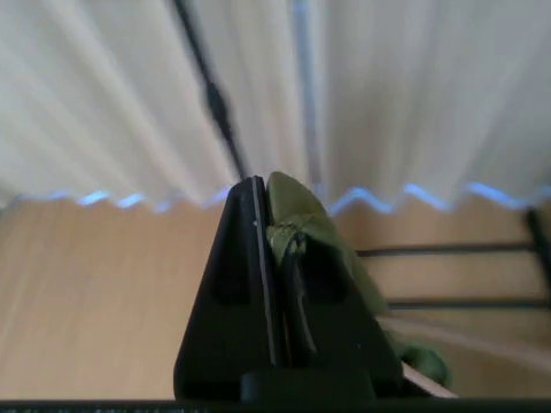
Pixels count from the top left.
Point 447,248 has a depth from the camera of 117.3 cm.
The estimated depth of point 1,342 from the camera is 124.9 cm.
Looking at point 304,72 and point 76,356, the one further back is point 76,356.
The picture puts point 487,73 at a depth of 76.8 cm.
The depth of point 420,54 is 73.3 cm.
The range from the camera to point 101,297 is 126.5 cm.
